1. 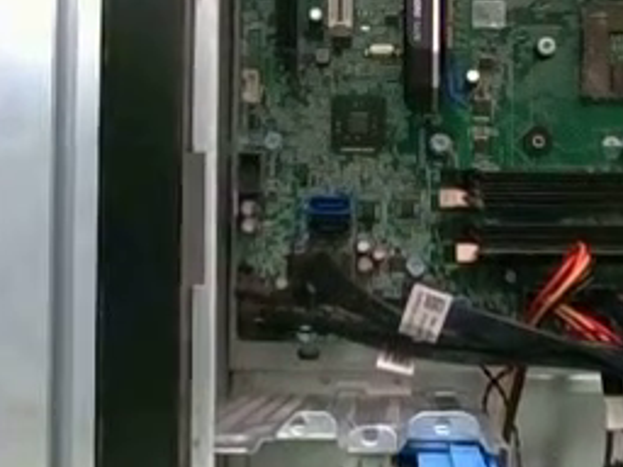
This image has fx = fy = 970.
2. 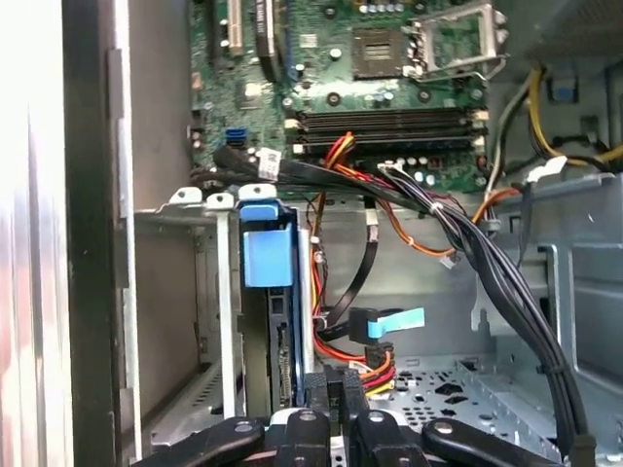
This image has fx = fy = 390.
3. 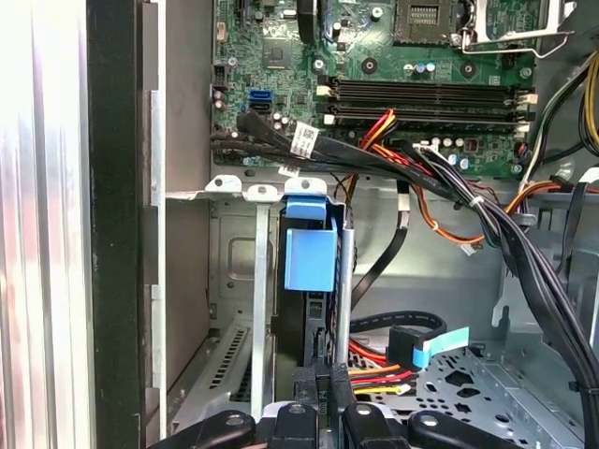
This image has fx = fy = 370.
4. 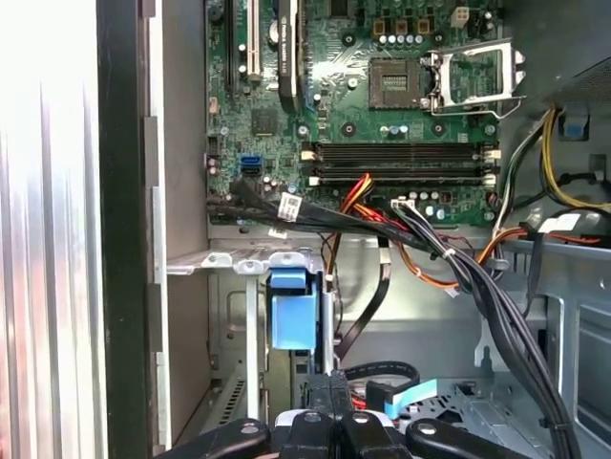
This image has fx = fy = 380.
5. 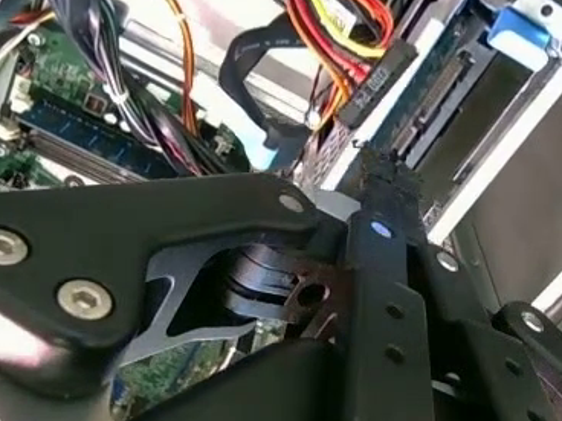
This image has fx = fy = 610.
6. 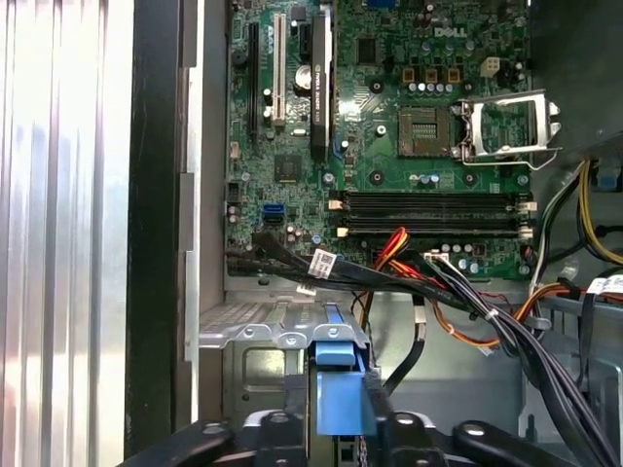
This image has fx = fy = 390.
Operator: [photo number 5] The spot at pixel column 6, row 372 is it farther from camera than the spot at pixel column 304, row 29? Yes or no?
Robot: No
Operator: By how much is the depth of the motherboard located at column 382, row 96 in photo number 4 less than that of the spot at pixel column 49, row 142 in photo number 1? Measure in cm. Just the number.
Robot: 9.8
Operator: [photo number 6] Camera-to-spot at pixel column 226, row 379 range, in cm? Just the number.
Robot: 31.4
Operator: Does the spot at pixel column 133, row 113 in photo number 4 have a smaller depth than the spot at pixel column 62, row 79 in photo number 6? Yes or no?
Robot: Yes
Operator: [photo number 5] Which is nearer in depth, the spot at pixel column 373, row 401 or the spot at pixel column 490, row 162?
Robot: spot at pixel column 373, row 401
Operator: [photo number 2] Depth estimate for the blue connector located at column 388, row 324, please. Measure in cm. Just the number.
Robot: 15.8
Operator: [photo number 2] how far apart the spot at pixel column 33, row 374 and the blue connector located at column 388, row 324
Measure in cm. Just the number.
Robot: 34.9
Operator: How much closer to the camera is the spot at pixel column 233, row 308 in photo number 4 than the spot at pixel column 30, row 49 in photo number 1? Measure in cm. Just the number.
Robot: 7.7
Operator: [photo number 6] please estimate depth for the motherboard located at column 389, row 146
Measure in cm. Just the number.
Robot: 31.2
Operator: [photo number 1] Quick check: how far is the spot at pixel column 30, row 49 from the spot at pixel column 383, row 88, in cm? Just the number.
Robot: 14.9
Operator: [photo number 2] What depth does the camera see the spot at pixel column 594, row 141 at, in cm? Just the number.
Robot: 32.2
